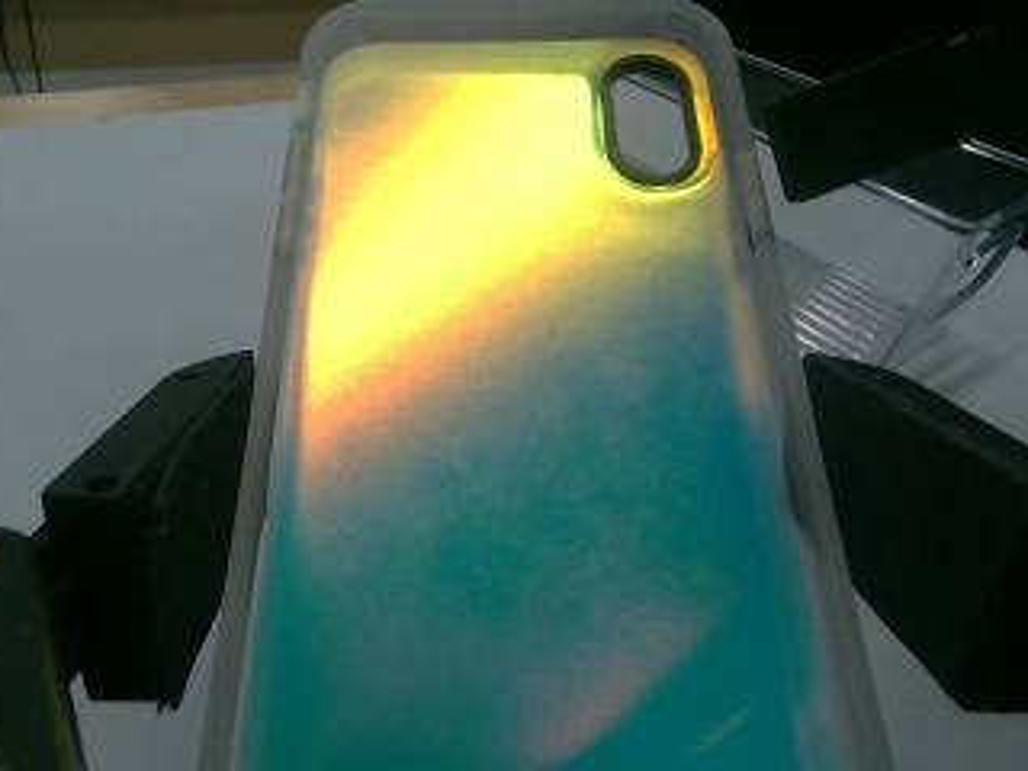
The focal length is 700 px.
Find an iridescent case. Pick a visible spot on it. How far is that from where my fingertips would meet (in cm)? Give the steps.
Where the fingertips would meet: at (515, 398), depth ≈ 11.2 cm
Iridescent case: at (554, 595), depth ≈ 8.3 cm
Forward = object depth - fingertip depth = 8.3 - 11.2 = -2.9 cm
Right of the fingertips ≈ 0.2 cm
Down from the fingertips ≈ 2.3 cm
Total distance = √(forward² + right² + down²) = √((-2.9)² + 0.2² + 2.3²) = 3.7 cm
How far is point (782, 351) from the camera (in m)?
0.09
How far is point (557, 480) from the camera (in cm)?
8.8
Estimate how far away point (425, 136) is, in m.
0.11
